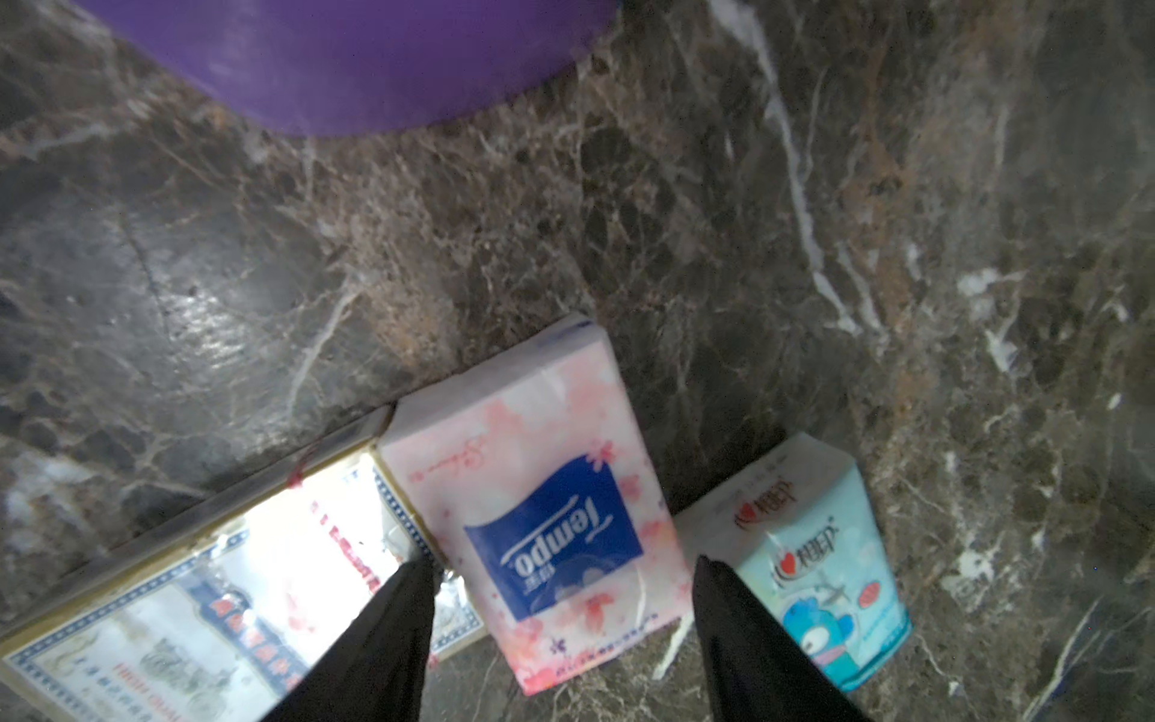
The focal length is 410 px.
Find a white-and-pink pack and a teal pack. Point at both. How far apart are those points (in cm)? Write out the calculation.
White-and-pink pack: pixel (515, 457), depth ≈ 8.2 cm
Teal pack: pixel (784, 522), depth ≈ 10.7 cm
Offset across the image ≈ 7.1 cm
Depth offset = 10.7 − 8.2 = 2.5 cm
Straight-line distance = √(offset across the image² + depth offset²) = √(7.1² + 2.5²) = 7.5 cm
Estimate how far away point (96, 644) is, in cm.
8.5
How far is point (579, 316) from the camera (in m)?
0.103
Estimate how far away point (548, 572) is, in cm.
8.9
